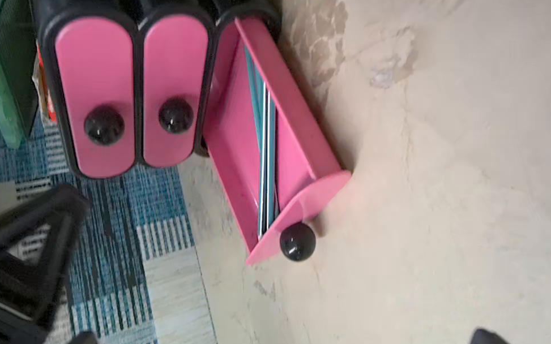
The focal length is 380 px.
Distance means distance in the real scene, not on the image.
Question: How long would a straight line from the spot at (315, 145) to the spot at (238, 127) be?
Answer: 16.7 cm

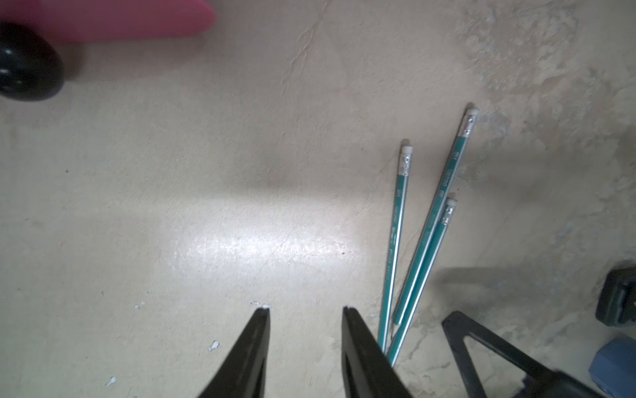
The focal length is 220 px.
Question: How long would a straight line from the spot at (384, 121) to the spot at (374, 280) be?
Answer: 11.3 cm

